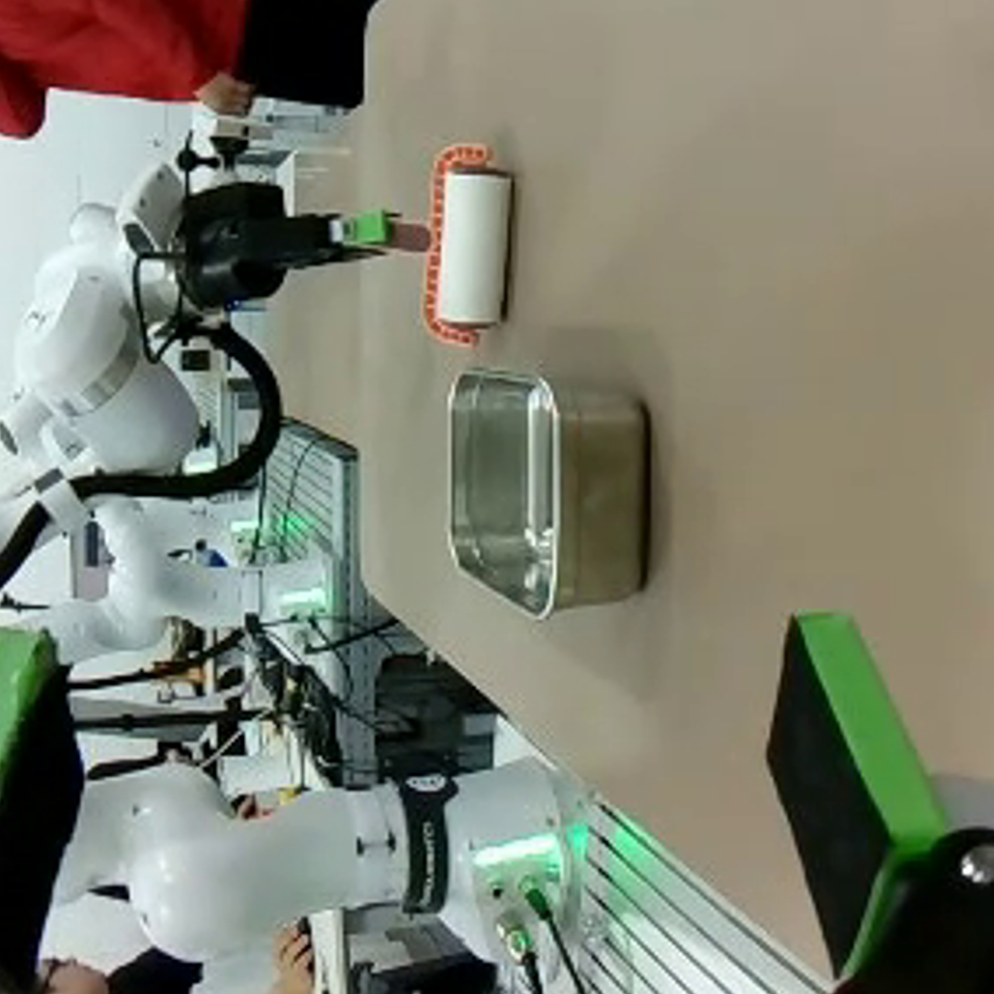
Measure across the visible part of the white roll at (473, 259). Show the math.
Real size ~ 10.3 cm
Endpoints: (468, 324), (480, 174)
Apparent size = sqrt((480 - 468)**2 + (324 - 174)**2) = 150 px
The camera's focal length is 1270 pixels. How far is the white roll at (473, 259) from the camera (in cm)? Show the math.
Depth = focal length * real size / apparent size = 1270 * 10.3 / 150 = 87.2 cm
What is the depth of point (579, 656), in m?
0.73
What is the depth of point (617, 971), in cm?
98.4
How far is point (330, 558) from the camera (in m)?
2.23
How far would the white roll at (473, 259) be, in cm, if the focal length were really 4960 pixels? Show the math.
Depth = focal length * real size / apparent size = 4960 * 10.3 / 150 = 340.6 cm
